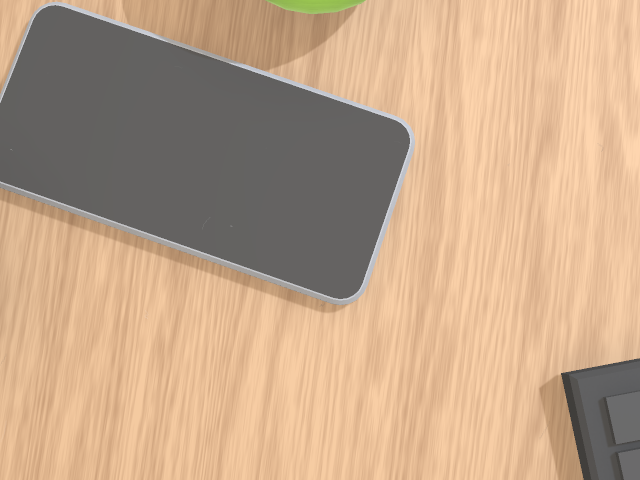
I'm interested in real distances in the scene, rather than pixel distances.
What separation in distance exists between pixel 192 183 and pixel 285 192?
34 mm

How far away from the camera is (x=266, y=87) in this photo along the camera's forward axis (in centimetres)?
31.4

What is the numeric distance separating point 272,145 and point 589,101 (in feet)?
0.396

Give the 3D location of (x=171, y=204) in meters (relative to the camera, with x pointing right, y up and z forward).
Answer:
(-0.054, 0.013, 0.309)

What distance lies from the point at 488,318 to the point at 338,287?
0.057 m

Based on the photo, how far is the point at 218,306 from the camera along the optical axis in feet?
1.030

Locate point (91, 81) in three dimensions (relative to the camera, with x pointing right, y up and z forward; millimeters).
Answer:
(-84, 58, 314)

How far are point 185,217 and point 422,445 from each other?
11.9 centimetres

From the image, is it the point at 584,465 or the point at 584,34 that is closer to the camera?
the point at 584,465

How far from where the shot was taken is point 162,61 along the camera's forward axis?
31.5 cm

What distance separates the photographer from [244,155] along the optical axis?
311 millimetres

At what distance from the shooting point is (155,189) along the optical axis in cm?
31.0

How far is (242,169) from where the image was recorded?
31.1cm

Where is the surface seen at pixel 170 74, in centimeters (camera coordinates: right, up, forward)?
(-5.5, 6.1, 31.4)

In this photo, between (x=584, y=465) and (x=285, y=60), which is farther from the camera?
(x=285, y=60)

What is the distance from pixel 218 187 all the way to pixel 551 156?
0.124 meters

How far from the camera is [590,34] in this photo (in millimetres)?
325

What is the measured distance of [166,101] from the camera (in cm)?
31.3

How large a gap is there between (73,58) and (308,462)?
6.73 inches

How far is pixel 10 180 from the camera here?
310 millimetres
